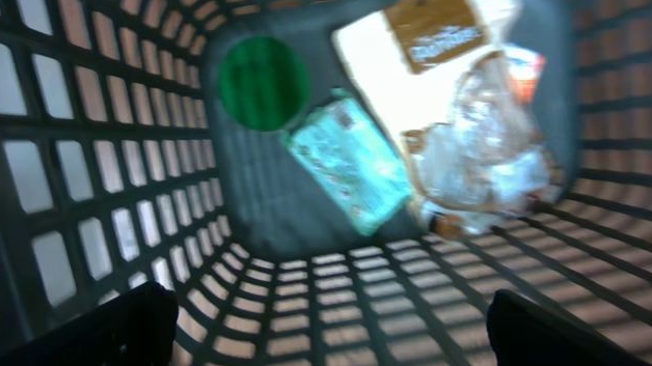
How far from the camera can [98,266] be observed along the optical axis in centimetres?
15.4

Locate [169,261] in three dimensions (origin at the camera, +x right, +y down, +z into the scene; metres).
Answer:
(-0.098, 0.050, 0.212)

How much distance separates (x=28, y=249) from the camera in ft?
0.399

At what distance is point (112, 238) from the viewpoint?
0.549 feet

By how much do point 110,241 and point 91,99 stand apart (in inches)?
2.78

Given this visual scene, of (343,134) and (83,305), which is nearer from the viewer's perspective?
(83,305)

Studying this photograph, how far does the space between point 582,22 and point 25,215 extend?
0.421 m

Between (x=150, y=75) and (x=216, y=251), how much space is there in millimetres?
142

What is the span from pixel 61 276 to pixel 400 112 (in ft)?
0.877

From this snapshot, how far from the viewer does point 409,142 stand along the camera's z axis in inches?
12.28

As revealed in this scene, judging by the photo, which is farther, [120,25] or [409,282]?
[409,282]

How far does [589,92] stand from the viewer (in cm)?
31.2

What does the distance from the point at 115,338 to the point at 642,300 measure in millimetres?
261

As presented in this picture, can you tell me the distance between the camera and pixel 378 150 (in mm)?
317

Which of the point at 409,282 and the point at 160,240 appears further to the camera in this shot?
the point at 409,282

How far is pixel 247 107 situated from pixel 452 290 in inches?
7.72

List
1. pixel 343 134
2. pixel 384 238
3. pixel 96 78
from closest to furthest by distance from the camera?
pixel 96 78 < pixel 343 134 < pixel 384 238

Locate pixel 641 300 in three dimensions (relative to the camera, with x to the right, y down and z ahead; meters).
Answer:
(0.184, 0.068, 0.193)

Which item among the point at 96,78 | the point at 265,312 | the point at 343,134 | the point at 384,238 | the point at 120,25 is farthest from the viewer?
the point at 384,238

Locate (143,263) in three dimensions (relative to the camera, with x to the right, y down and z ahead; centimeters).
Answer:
(-10.2, 4.5, 18.8)

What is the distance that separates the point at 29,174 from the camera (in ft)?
0.415

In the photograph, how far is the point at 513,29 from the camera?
325 mm

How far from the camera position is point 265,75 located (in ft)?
0.798
